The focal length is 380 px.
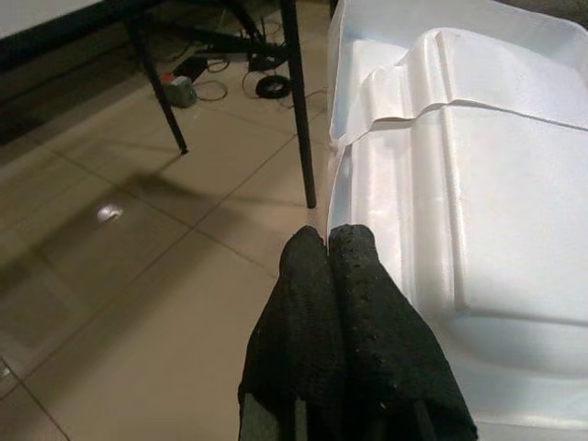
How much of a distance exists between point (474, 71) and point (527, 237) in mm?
70

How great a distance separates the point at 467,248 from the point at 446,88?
0.065 m

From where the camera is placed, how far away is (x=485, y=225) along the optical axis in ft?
0.342

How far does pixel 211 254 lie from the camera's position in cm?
102.3

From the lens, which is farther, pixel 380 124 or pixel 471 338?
pixel 380 124

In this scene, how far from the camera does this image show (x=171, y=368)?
0.849 metres

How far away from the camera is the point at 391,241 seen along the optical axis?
0.111 m

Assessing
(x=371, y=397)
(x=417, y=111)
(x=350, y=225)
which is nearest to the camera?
(x=371, y=397)

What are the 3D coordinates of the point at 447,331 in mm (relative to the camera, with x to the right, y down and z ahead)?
(38, 28, 94)

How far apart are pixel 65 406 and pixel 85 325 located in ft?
0.593

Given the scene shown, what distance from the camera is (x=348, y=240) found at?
84mm

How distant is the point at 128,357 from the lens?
0.873m

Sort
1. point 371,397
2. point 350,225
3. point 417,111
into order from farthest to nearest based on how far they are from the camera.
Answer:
1. point 417,111
2. point 350,225
3. point 371,397

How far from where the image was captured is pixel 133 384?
0.840 m

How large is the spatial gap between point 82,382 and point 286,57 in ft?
2.843

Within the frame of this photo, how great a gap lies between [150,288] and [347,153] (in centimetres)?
95.2

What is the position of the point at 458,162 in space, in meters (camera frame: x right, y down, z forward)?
(0.050, -0.018, 0.116)

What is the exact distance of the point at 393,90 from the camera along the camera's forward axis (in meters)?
0.140

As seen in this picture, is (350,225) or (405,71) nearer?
(350,225)

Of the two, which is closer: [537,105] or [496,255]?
[496,255]

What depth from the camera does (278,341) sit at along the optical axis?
0.060m

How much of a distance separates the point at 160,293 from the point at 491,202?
0.963 m

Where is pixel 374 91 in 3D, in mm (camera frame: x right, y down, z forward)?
(29, -48, 140)
